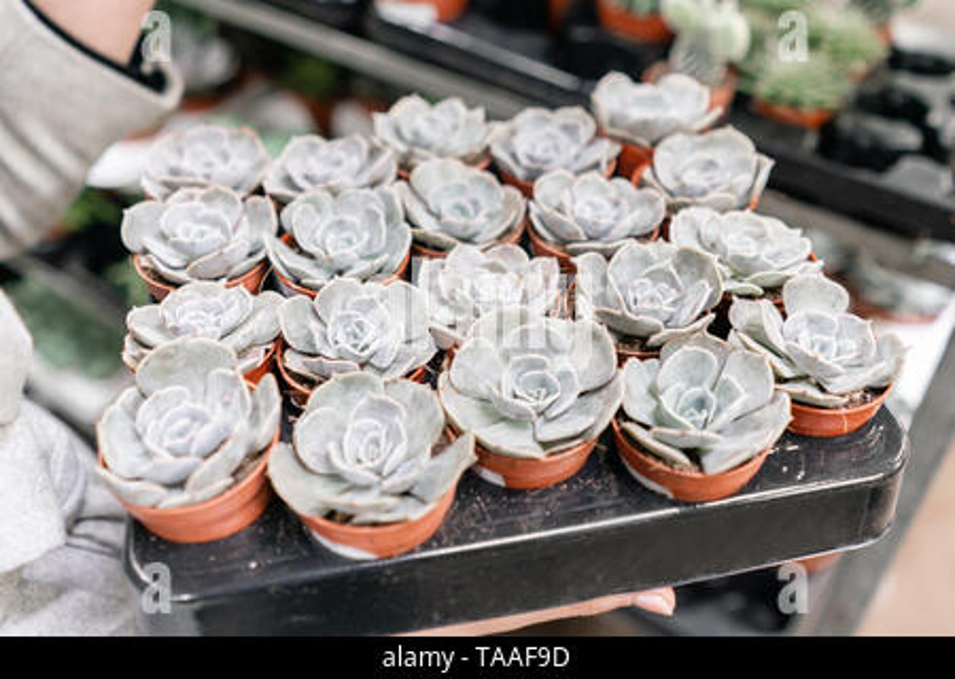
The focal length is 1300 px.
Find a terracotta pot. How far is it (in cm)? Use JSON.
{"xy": [211, 510], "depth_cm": 45.1}
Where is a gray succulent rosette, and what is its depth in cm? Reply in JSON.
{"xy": [370, 453], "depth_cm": 45.8}
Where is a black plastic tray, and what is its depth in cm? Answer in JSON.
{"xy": [533, 548], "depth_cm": 47.5}
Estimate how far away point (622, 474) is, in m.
0.493
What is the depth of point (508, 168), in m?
0.582
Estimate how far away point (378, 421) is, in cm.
46.5
